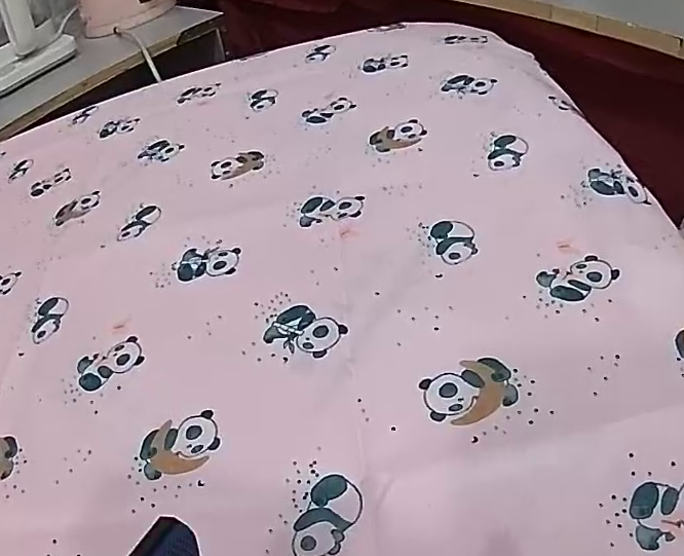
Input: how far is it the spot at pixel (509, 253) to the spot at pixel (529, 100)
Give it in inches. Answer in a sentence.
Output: The direct distance between the spot at pixel (509, 253) and the spot at pixel (529, 100) works out to 5.7 inches.
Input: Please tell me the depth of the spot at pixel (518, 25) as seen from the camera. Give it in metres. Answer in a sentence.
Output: Measured from the camera, the spot at pixel (518, 25) is 0.507 metres away.
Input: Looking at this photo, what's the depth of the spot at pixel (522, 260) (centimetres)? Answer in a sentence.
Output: Relative to the camera, the spot at pixel (522, 260) sits at a depth of 27.9 centimetres.
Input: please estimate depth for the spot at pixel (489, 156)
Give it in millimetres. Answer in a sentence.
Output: The camera is separated from the spot at pixel (489, 156) by 347 millimetres.
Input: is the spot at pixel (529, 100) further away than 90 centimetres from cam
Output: no
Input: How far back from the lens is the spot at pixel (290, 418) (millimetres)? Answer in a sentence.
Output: The camera is separated from the spot at pixel (290, 418) by 240 millimetres.
